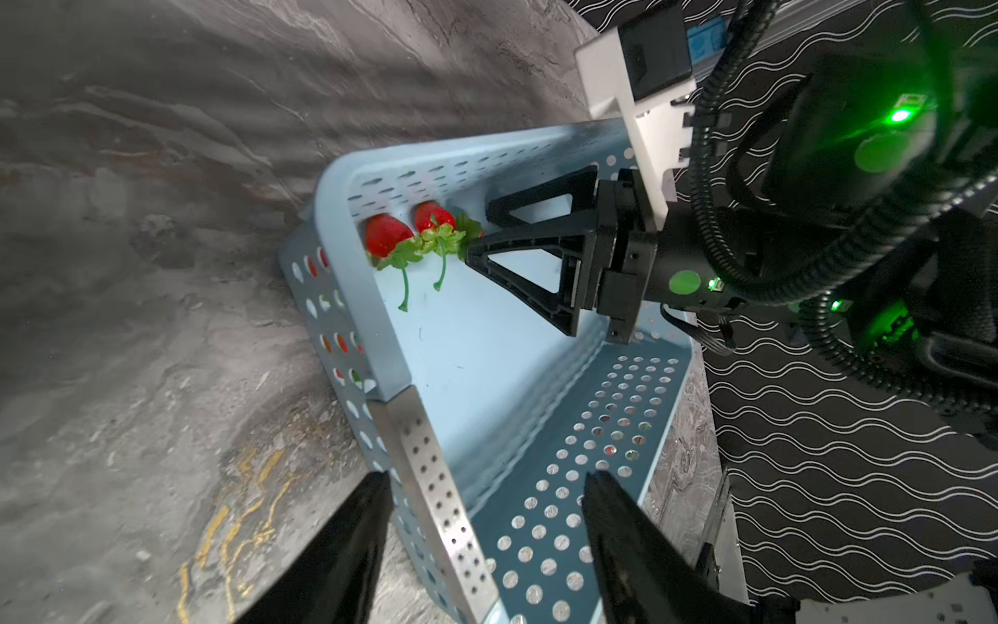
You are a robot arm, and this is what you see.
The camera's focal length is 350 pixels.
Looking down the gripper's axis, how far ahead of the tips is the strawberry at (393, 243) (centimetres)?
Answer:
About 11.0 cm.
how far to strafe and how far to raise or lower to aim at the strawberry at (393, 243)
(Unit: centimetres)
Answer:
I'd say 5.1 cm left and 3.0 cm up.
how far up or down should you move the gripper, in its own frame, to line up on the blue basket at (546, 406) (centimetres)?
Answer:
Go 12.0 cm down.
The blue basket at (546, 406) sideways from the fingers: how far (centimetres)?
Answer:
Roughly 4.5 cm right for the blue basket.
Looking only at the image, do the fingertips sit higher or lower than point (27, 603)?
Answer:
In the image, the fingertips appear higher than point (27, 603).
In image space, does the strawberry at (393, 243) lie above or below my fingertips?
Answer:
The strawberry at (393, 243) appears above the fingertips in the frame.
